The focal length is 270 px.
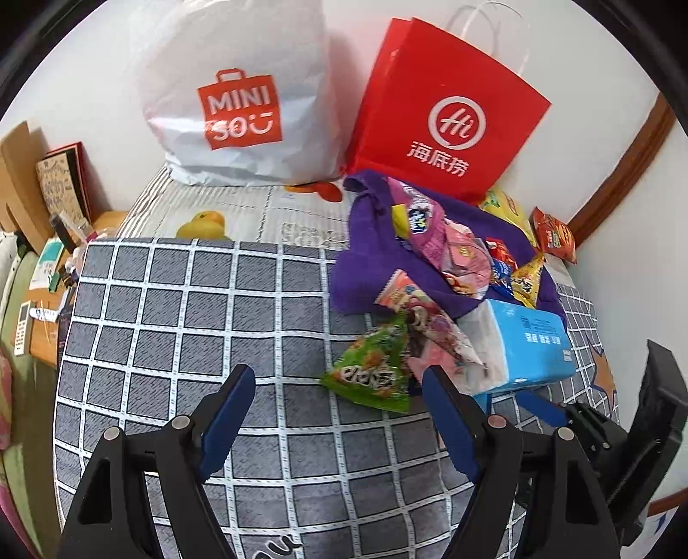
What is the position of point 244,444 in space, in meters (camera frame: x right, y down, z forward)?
(-0.068, 0.104, 0.160)

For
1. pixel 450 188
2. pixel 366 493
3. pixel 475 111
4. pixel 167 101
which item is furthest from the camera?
pixel 450 188

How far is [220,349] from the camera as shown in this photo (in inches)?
7.62

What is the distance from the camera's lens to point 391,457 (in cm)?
18.2

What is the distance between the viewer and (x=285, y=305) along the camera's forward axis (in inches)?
8.98

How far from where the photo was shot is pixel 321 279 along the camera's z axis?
25.0cm

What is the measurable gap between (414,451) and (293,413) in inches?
4.16

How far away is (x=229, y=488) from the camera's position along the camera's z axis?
0.14 metres

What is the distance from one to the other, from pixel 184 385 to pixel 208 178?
0.26 m

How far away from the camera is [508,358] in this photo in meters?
0.20

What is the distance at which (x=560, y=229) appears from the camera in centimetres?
49.5

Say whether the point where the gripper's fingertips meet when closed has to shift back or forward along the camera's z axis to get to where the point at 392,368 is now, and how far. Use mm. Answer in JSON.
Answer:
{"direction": "forward", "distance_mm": 61}

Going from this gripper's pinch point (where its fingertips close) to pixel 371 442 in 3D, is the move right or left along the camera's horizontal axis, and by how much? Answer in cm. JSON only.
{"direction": "right", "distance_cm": 2.5}

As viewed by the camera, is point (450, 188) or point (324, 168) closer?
point (324, 168)

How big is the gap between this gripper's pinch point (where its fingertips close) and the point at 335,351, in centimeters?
9.2

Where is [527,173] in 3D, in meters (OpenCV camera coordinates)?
(0.421, -0.282, 0.431)

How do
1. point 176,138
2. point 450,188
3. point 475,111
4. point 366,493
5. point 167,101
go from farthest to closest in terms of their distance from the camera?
point 450,188
point 475,111
point 176,138
point 167,101
point 366,493

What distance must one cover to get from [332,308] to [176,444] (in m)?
0.19

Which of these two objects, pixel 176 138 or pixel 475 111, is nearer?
pixel 176 138

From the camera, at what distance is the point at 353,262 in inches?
9.23

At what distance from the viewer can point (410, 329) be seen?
0.729ft

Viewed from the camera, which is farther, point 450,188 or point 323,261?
point 450,188

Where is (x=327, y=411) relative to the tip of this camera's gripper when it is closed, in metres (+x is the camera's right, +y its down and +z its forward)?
(-0.009, 0.052, 0.061)

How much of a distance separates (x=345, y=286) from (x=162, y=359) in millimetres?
169

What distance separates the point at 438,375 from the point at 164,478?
102 mm

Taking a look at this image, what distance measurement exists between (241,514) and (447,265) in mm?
300

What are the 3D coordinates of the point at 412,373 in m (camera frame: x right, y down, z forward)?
(0.057, 0.059, 0.198)
